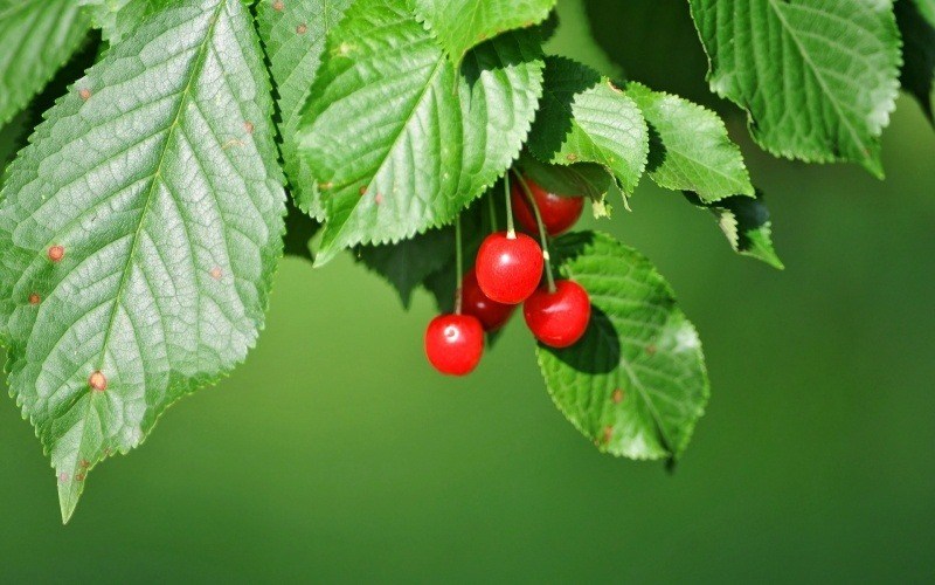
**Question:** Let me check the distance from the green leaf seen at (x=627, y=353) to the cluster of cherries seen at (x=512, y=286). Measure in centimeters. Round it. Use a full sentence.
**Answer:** The estimated distance from the cluster of cherries seen at (x=512, y=286) to the green leaf seen at (x=627, y=353) is 6 centimeters.

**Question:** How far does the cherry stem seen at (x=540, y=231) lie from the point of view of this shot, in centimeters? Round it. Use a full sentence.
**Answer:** The distance from the camera to the cherry stem seen at (x=540, y=231) is 39 centimeters.

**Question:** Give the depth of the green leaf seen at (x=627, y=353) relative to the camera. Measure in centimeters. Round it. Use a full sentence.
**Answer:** The z-distance from the camera to the green leaf seen at (x=627, y=353) is 41 centimeters.

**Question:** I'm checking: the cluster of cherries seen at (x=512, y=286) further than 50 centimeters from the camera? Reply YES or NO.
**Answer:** NO.

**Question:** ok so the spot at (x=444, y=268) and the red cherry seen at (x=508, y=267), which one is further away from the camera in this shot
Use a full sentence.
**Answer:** Seen from the camera, of the spot at (x=444, y=268) and the red cherry seen at (x=508, y=267) the further one is the spot at (x=444, y=268).

